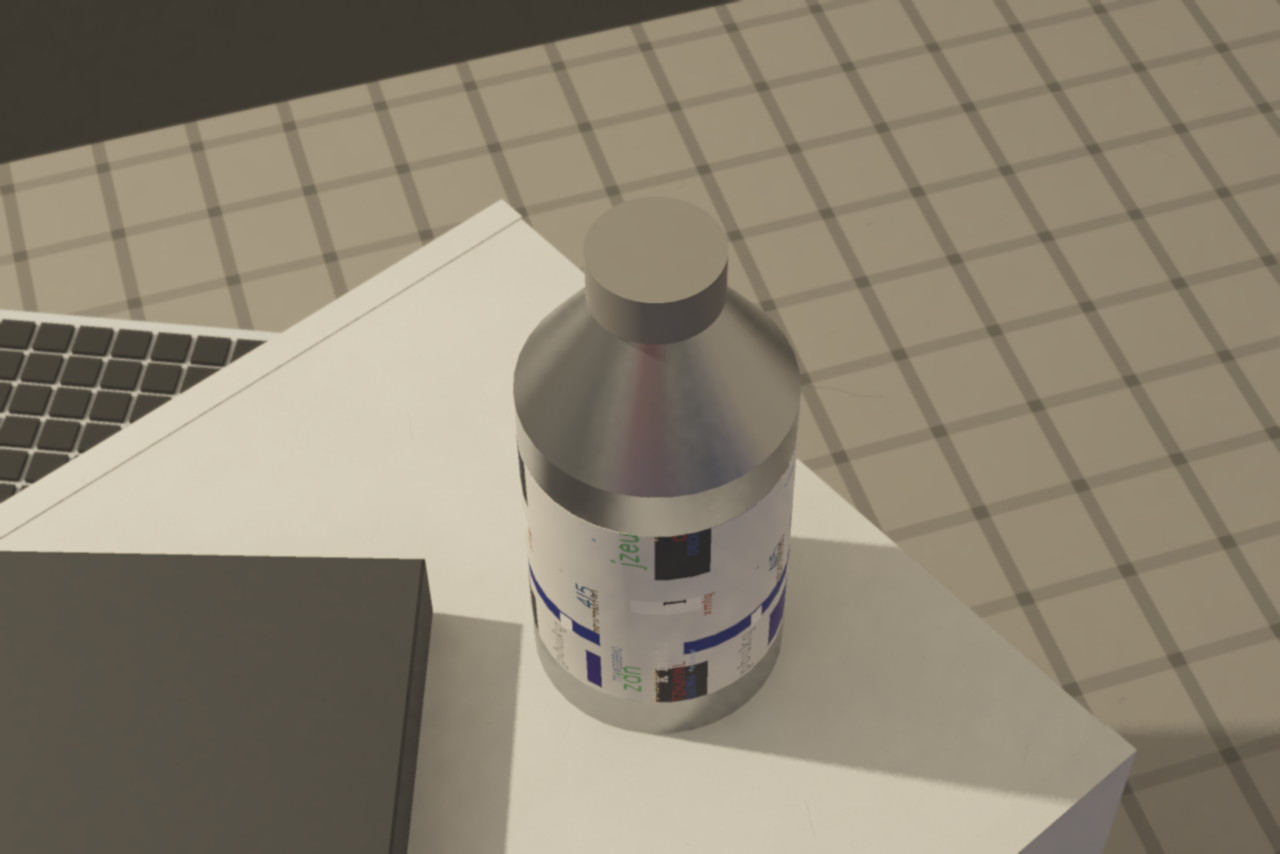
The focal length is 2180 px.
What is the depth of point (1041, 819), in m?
0.526
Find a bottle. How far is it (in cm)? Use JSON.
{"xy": [657, 476], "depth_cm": 46.3}
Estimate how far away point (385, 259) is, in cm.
108.0
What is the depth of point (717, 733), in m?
0.542
